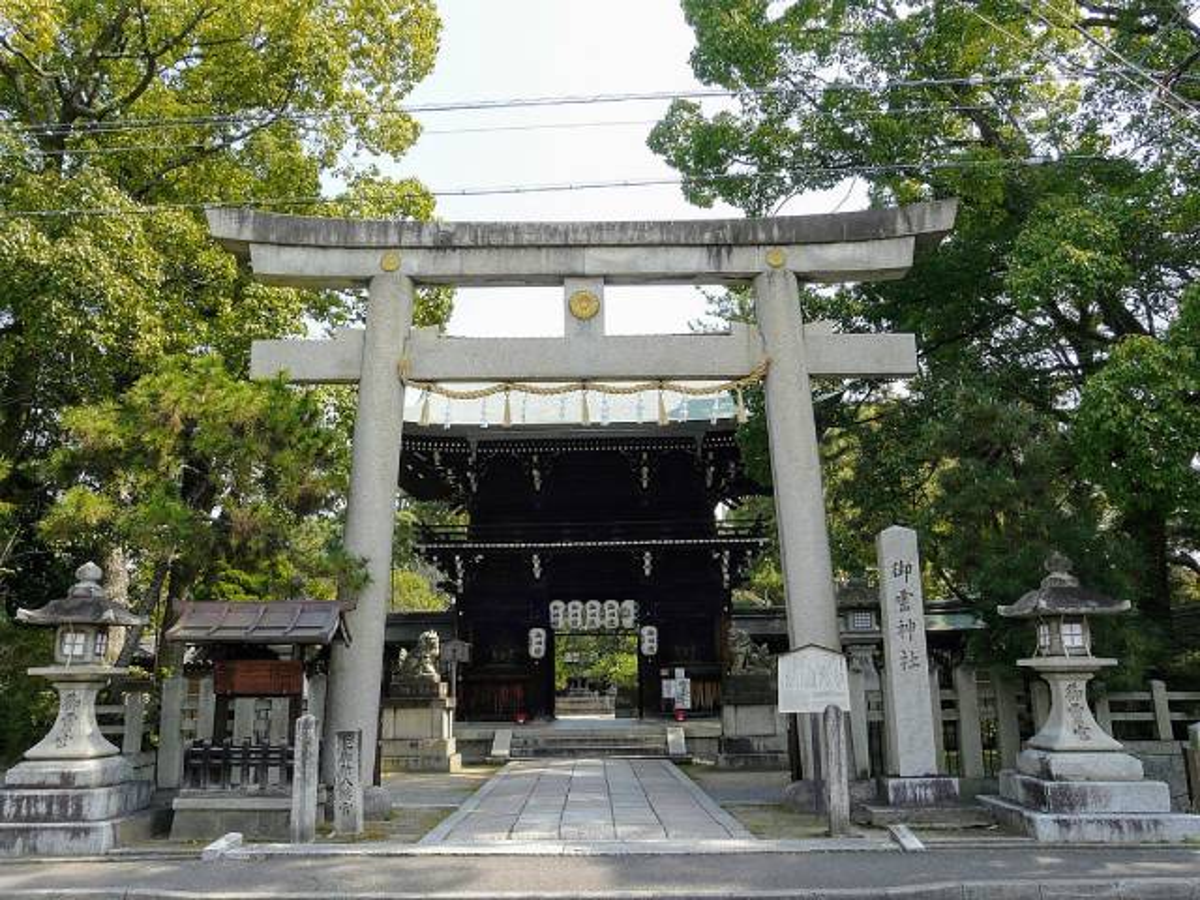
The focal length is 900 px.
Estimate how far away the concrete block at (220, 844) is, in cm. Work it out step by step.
Endpoints: (201, 856), (243, 836)
Real span ≈ 40.5 cm
Span in the image = √((243 - 201)² + (856 - 836)²) = 47 px
Depth = focal length × real span / span in the image = 900 × 40.5 / 47 = 775.5 cm
